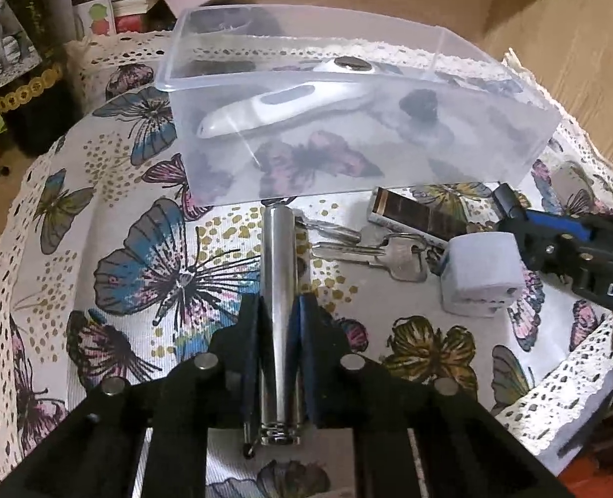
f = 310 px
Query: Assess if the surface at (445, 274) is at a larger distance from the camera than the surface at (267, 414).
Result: yes
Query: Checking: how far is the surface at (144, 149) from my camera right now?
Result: 17.2cm
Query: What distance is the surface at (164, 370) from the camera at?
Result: 10.5cm
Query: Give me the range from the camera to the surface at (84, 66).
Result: 18.1cm
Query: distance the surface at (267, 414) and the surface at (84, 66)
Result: 29.6cm
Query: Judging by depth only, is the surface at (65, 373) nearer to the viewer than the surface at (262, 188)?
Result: yes
